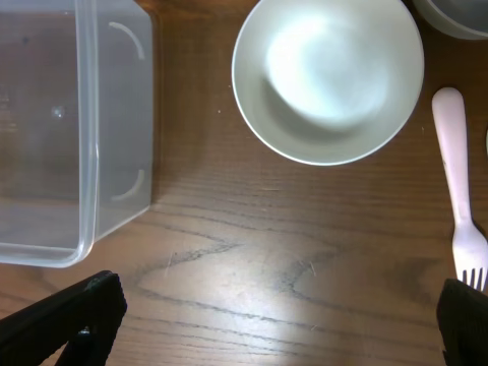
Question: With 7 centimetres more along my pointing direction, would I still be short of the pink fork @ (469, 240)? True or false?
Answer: True

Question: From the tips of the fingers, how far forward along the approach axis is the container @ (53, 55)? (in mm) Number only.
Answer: 217

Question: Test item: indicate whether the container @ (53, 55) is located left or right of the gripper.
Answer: left

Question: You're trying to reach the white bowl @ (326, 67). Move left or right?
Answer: right

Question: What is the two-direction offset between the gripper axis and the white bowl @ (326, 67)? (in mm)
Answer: 37 right, 46 up

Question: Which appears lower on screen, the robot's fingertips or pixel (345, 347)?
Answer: Pixel (345, 347)

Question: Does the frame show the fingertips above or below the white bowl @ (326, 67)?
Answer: Below

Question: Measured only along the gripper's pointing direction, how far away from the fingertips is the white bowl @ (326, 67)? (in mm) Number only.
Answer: 189

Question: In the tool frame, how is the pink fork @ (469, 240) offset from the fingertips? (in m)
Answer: 0.146 right, 0.073 down, 0.137 forward

